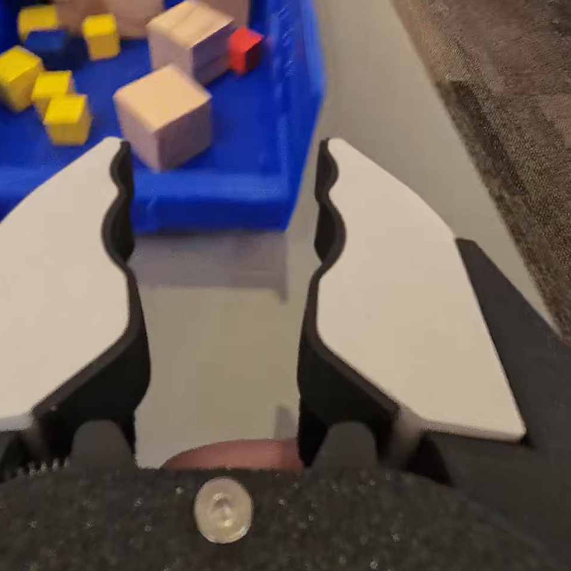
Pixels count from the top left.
Looking through the camera, the point at column 494, row 73 is about 140.5 cm away.
The distance between the lens and the point at column 533, row 565 is 5.6 cm.
The camera sees the point at column 48, row 366 at a depth of 6.8 cm.
Depth-wise, the point at column 474, row 57 exceeds the point at column 478, row 377 by 135.4 cm.
The camera is separated from the point at column 55, row 236 by 8.6 cm.
From the look of it, the point at column 128, row 354 is 7.2 cm from the camera.
The 3D distance between the point at column 55, row 236 and the point at column 478, row 377 comes to 7.4 cm.
The distance from the point at column 48, row 366 to the point at column 533, row 565 is 6.0 cm.
